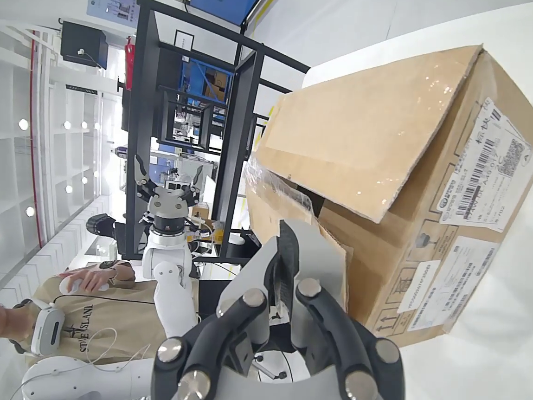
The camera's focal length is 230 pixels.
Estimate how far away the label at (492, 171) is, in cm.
17.1
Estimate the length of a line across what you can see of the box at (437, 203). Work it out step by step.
Physical span ≈ 23.8 cm
Endpoints: (358, 72), (481, 277)
Span in pixels = √((481 - 358)² + (277 - 72)²) = 239 px
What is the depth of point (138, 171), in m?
0.413
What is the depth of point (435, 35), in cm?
29.9
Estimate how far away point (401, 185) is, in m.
0.141
